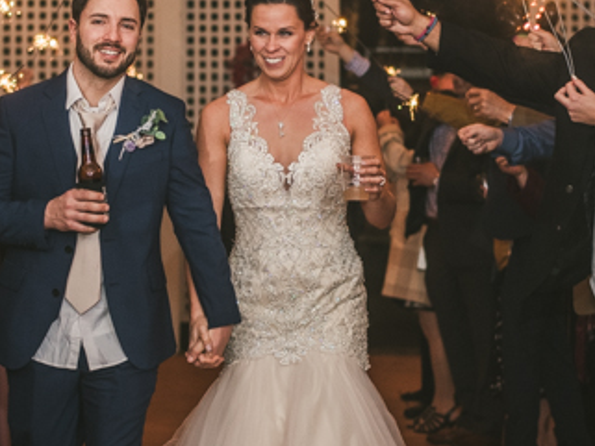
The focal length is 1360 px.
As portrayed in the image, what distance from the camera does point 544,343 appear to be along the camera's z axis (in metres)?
5.75

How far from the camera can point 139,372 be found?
3.45 metres

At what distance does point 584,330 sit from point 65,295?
2914mm

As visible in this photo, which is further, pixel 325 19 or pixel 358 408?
pixel 325 19

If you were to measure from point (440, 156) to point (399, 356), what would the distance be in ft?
10.5

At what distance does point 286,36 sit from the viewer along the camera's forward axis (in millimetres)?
3813

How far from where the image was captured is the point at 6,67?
10388mm

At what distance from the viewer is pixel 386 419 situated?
3679mm

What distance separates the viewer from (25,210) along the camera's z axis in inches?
133

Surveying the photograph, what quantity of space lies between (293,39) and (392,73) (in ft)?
9.82

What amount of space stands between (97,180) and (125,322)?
14.5 inches

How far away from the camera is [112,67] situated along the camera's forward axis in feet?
11.6

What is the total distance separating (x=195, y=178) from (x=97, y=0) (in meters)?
0.53

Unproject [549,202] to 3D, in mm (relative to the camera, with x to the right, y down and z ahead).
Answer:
(824, -67, 4502)

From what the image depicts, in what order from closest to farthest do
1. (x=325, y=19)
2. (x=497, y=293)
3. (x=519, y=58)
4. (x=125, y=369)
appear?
1. (x=125, y=369)
2. (x=519, y=58)
3. (x=497, y=293)
4. (x=325, y=19)

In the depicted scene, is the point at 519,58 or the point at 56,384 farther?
the point at 519,58

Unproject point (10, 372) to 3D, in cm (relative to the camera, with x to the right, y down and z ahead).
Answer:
(-75, 39, 352)

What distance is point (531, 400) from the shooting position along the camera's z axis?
5.74 metres

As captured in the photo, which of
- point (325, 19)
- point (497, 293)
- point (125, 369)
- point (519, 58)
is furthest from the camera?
point (325, 19)

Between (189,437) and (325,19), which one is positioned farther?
(325,19)

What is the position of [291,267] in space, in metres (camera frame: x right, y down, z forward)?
(-0.02, 0.12, 3.71)

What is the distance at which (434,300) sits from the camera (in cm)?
682

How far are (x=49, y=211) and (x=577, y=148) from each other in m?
1.88
